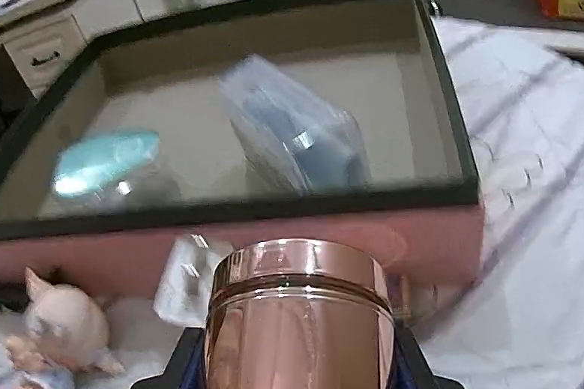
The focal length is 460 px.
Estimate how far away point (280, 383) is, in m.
0.08
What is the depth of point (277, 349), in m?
0.09
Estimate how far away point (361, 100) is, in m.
0.29
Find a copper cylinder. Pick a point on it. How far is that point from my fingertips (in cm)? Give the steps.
Where the fingertips would meet: at (297, 353), depth ~ 12.9 cm
Copper cylinder: at (300, 328), depth ~ 9.0 cm
Forward = object depth - fingertip depth = 9.0 - 12.9 = -3.9 cm
Right of the fingertips ~ 0.0 cm
Down from the fingertips ~ -1.6 cm
Total distance = sqrt(forward**2 + right**2 + down**2) = sqrt((-3.9)**2 + 0.0**2 + (-1.6)**2) = 4.2 cm
